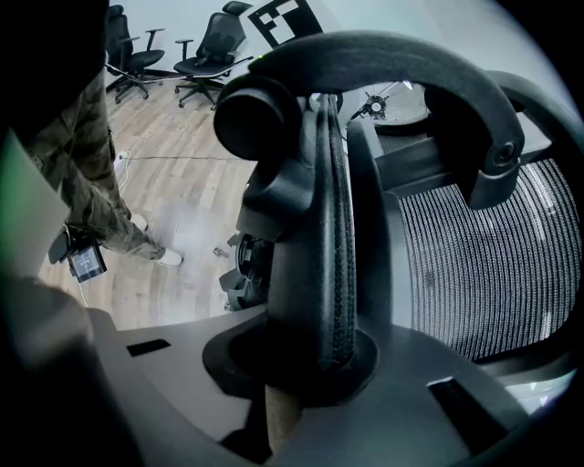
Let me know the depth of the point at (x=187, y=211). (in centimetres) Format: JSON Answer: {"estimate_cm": 84.7}
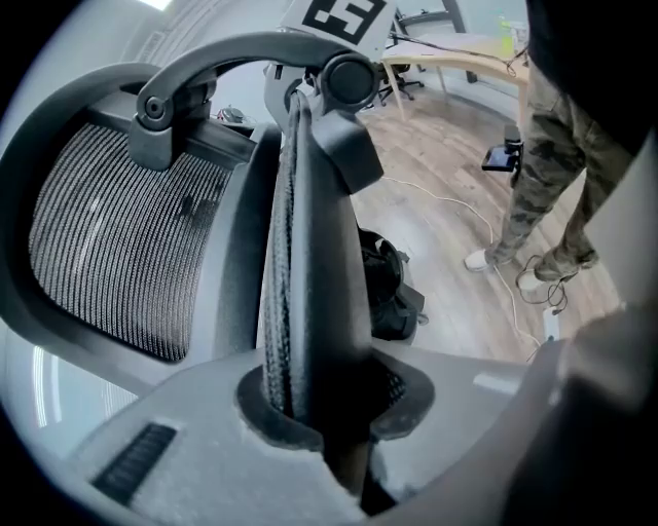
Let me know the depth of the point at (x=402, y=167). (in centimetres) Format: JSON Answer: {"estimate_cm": 116.4}
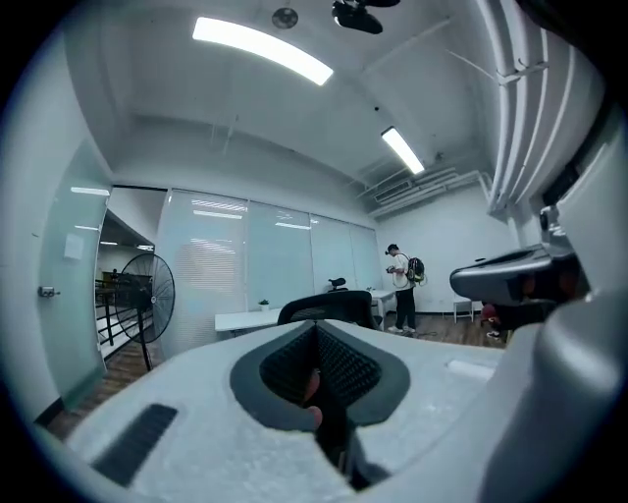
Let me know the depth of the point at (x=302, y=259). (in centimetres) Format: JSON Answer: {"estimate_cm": 254.0}
